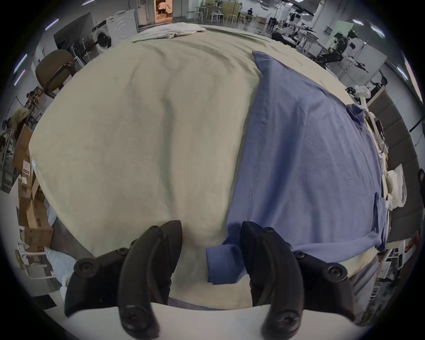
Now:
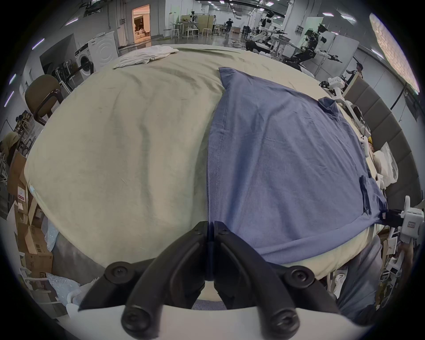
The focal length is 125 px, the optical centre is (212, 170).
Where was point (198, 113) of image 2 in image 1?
[234, 94]
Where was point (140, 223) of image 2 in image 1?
[153, 218]
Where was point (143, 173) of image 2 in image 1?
[162, 155]
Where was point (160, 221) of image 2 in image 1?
[180, 218]
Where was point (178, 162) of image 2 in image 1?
[209, 147]
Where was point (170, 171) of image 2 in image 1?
[198, 156]
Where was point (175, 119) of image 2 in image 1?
[206, 95]
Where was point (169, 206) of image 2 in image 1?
[193, 201]
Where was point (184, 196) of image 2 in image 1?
[213, 190]
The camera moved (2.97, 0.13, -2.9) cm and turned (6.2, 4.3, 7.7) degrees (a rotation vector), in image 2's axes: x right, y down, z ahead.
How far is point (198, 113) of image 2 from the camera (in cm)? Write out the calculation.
Same point in image 1: (234, 94)
Lens distortion: too large to triangulate
Estimated depth ≈ 20.8 cm
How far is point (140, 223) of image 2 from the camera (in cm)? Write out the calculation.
Same point in image 1: (153, 218)
Lens distortion: too large to triangulate
Estimated depth ≈ 12.5 cm
